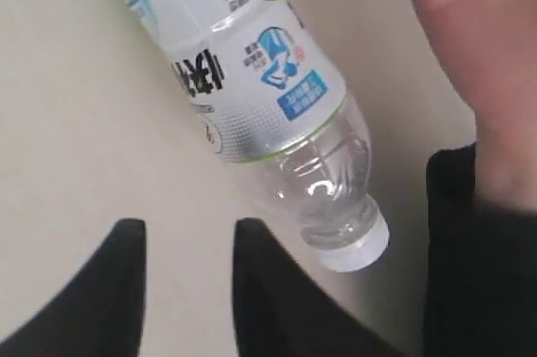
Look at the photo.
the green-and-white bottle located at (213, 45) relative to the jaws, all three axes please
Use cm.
Right by 1.0cm / up by 1.7cm / forward by 11.7cm
